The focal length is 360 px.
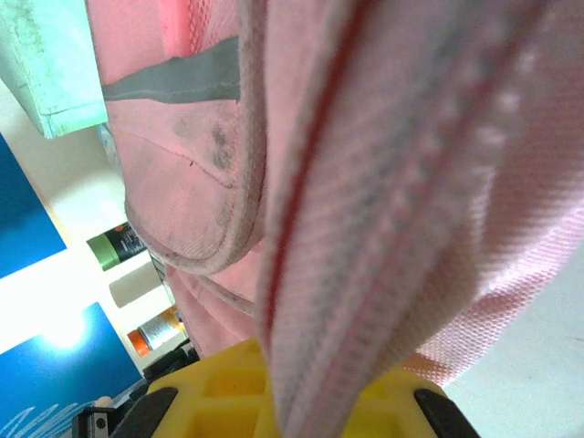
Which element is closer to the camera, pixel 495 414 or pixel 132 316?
pixel 495 414

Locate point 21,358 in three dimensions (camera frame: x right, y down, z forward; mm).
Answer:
(-476, 250, 629)

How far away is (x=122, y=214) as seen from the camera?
69.0 centimetres

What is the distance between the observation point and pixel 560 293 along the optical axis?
0.141 m

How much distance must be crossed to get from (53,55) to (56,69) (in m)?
0.016

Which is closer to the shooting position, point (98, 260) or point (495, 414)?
point (495, 414)

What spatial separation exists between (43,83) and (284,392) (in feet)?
1.484

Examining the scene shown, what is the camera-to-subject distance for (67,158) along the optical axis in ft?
1.981

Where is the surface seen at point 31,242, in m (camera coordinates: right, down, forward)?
(-0.437, 0.042, 0.601)

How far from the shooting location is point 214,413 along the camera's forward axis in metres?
0.059

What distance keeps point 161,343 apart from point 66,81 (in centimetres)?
48.8

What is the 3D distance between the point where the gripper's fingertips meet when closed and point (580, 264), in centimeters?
11.4

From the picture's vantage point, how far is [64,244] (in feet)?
2.082

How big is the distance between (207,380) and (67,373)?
0.798 metres

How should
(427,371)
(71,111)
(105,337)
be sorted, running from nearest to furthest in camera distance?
(427,371)
(71,111)
(105,337)

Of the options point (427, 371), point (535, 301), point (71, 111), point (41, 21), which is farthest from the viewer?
point (71, 111)

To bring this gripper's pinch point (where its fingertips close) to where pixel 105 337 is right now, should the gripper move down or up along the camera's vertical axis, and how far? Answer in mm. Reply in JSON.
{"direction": "down", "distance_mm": 211}

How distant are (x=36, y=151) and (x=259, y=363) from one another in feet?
2.156

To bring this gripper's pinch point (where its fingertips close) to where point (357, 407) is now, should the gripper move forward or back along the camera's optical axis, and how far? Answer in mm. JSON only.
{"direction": "back", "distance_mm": 35}

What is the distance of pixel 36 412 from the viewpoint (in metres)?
0.664

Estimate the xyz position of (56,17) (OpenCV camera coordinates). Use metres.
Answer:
(-0.233, -0.200, 0.354)

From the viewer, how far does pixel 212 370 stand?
70 mm

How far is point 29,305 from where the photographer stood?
0.621 m

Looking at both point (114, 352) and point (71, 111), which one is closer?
point (71, 111)

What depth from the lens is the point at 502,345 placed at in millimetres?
174

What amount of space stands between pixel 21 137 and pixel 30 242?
0.572 feet

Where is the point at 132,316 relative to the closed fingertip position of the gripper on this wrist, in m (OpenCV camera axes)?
(-0.337, 0.177, 0.668)
